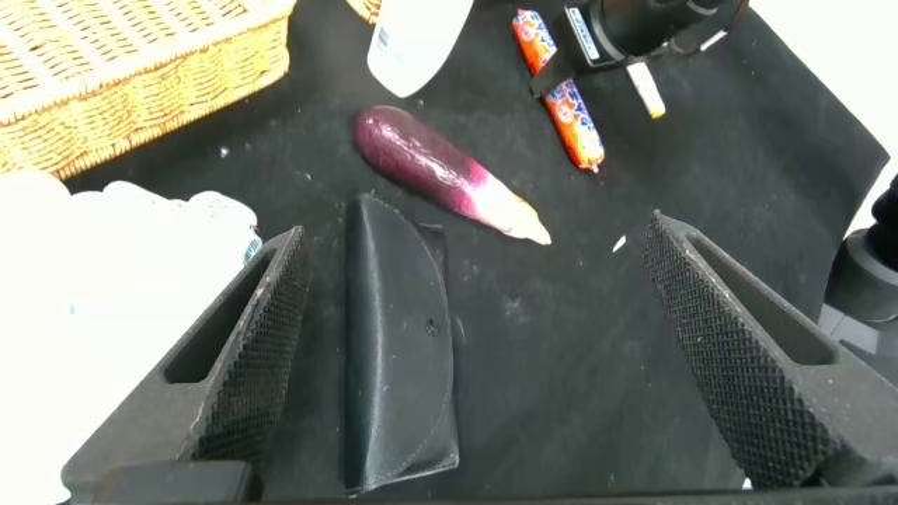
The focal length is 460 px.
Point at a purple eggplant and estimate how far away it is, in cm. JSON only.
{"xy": [410, 153], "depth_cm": 31.8}
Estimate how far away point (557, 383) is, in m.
0.325
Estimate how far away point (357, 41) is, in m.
0.376
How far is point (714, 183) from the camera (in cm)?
46.4
